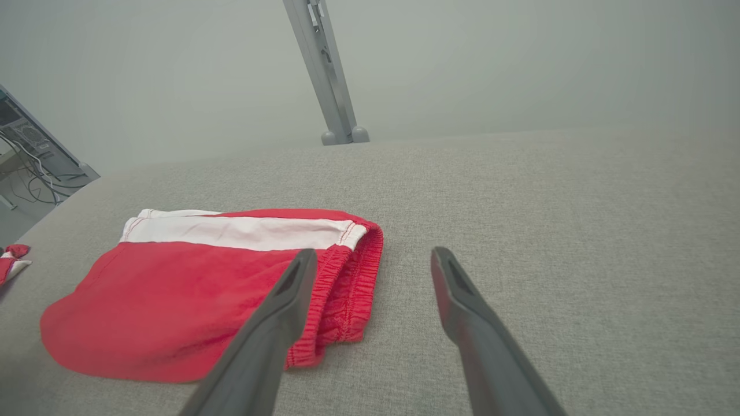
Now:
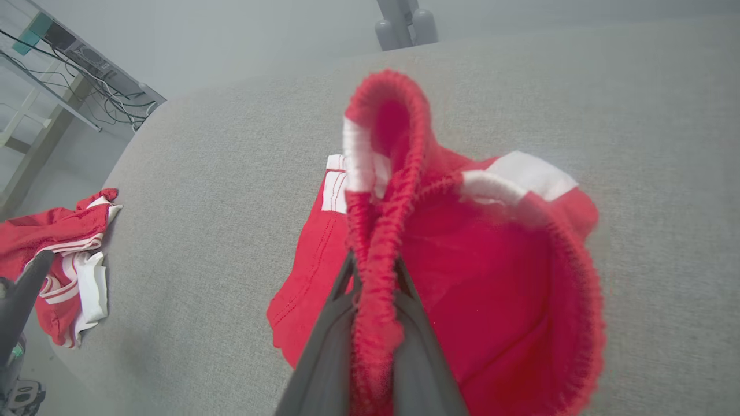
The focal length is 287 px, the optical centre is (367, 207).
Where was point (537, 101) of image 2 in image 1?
[439, 173]
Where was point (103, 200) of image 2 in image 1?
[9, 254]
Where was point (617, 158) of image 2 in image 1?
[494, 206]
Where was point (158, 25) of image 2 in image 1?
[121, 111]
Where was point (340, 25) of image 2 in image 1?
[293, 131]
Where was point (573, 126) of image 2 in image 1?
[463, 188]
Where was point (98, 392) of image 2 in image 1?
out of view
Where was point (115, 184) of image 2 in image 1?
[29, 242]
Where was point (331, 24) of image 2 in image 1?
[286, 129]
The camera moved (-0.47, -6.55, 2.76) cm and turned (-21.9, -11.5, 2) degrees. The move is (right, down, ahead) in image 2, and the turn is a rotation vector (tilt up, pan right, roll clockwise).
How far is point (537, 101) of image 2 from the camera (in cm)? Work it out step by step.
Same point in image 1: (439, 173)
Lens distortion: small
Without the rotation = (439, 173) rotated by (21.9, 11.5, -2) degrees = (517, 37)
Disparity in y = 37 - 101 = -64 px
Pixels from centre = 37 - 207 = -170 px
Depth = (focal length · move down - pixels from centre · move ahead) / disparity = (287 · (-6.55) - (-170) · 2.76) / (-64) = (-1879.85 - (-469.2)) / (-64) = -1410.65 / (-64) = 22.0 cm
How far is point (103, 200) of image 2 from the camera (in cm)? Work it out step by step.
Same point in image 1: (9, 254)
Lens distortion: too large to triangulate
Depth ≈ 42.6 cm
